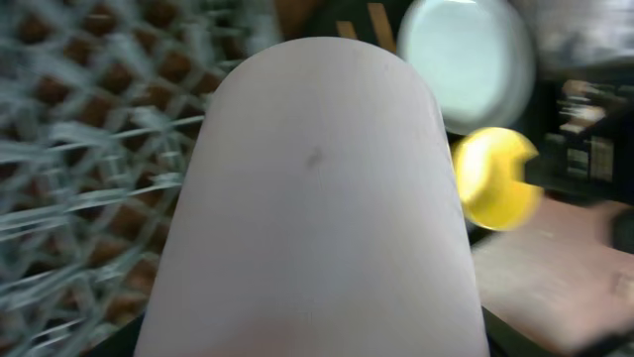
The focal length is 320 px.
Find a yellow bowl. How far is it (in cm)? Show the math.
Pixel: (500, 198)
Opposite edges: (491, 128), (504, 229)
Size in pixels = sqrt((504 - 491)**2 + (229 - 128)**2) = 102 px
Actual size ~ 12.1 cm
Depth = focal length * actual size / size in pixels = 320 * 12.1 / 102 = 38.0 cm
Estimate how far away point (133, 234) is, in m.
0.309
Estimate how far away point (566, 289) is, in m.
0.474
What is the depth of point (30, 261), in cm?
28.5
